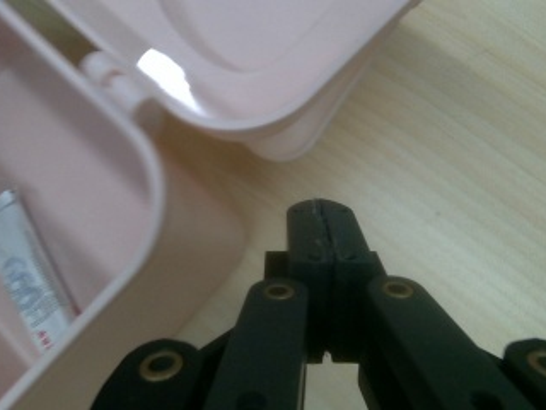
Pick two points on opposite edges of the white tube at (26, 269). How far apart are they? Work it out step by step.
Physical size ≈ 3.0 cm
Edges: (3, 283), (46, 259)
Apparent size = √((46 − 3)² + (283 − 259)²) = 49 px
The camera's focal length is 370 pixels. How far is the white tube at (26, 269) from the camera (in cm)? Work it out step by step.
Depth = focal length × physical size ÷ apparent size = 370 × 3.0 ÷ 49 = 22.7 cm
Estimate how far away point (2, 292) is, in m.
0.225
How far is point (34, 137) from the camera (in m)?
0.239
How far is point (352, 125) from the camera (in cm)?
21.9
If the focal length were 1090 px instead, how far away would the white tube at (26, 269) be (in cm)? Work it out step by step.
Depth = focal length × physical size ÷ apparent size = 1090 × 3.0 ÷ 49 = 66.7 cm
